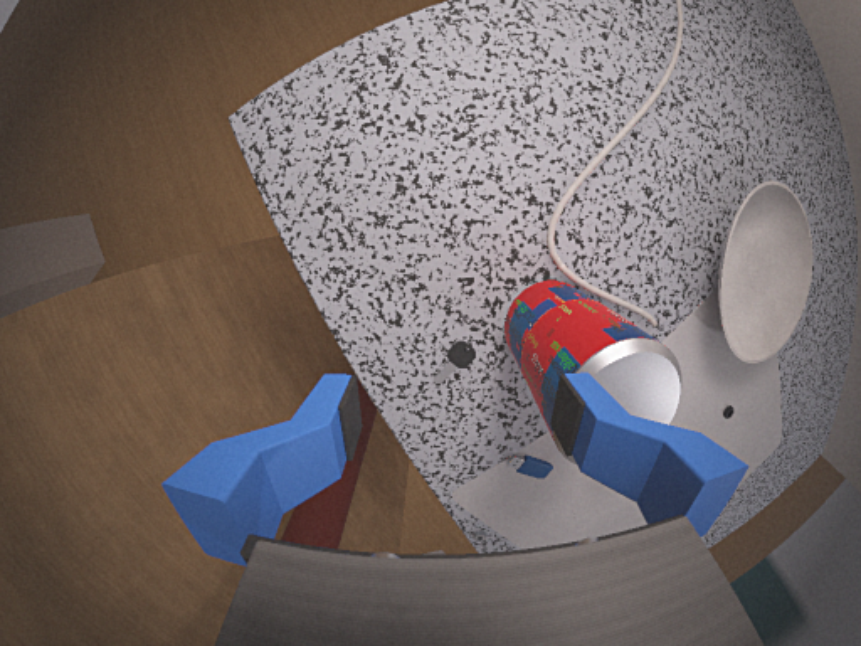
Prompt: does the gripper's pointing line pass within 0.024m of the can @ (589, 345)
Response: no

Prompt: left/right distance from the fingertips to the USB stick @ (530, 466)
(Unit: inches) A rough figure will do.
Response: 3in right

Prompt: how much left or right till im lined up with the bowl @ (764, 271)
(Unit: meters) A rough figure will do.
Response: 0.32m right

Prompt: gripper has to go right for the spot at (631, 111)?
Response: yes

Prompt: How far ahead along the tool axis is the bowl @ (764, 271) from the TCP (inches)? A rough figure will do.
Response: approximately 5in

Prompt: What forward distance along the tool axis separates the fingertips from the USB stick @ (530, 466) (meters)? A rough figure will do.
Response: approximately 0.12m

